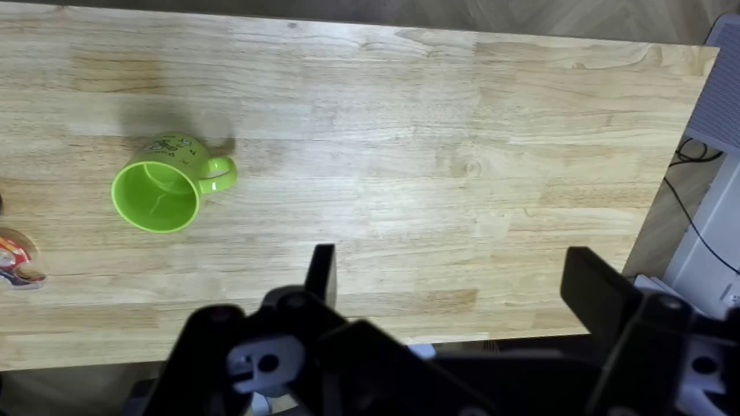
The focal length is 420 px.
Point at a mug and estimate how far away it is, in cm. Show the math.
Location: (142, 181)
Edges: (127, 220), (206, 150)
Size in pixels = √((206 − 127)² + (220 − 150)²) = 106 px
Real size ≈ 11.6 cm
Distance from the camera = focal length × real size / size in pixels = 420 × 11.6 / 106 = 46.0 cm
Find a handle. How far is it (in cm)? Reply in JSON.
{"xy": [214, 184], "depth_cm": 47.0}
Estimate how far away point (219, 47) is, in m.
0.474
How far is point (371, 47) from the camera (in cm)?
49.7
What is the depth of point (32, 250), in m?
0.559
